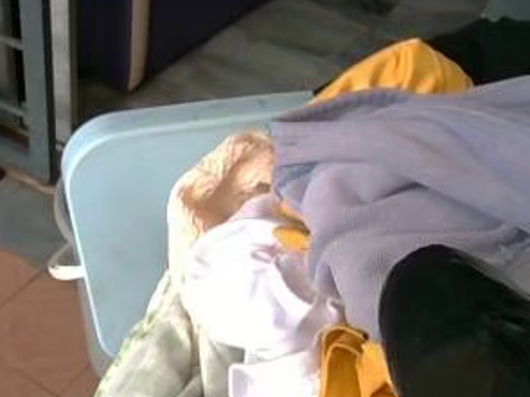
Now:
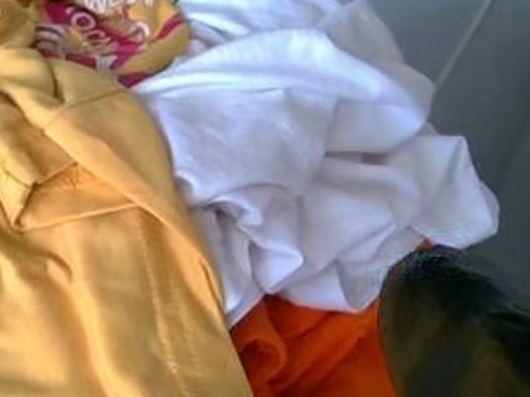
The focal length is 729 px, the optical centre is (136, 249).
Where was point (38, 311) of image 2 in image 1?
out of view
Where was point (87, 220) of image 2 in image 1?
out of view
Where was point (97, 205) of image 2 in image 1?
out of view
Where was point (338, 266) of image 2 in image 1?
out of view
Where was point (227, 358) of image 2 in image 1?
out of view
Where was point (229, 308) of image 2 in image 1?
out of view
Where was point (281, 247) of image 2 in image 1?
out of view
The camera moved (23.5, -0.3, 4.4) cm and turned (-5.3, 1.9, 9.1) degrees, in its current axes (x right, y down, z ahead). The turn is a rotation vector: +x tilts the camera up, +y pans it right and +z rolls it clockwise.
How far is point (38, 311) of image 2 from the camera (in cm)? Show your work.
In image 1: out of view, so can't triangulate
Depth by eye ≈ 18.6 cm
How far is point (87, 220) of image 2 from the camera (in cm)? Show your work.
In image 1: out of view, so can't triangulate
Depth by eye ≈ 20.0 cm
